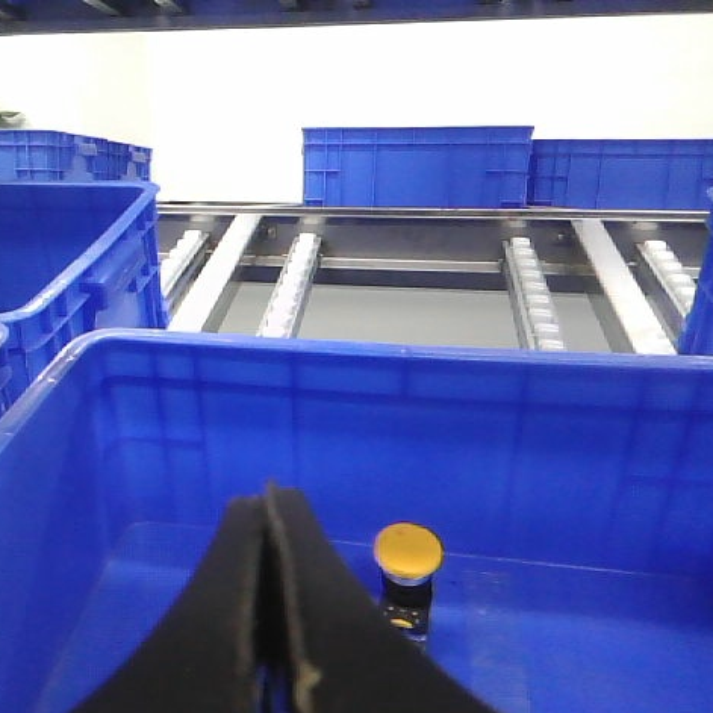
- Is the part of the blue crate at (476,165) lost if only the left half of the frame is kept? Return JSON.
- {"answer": "yes"}
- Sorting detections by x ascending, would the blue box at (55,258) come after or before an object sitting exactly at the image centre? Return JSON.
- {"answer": "before"}
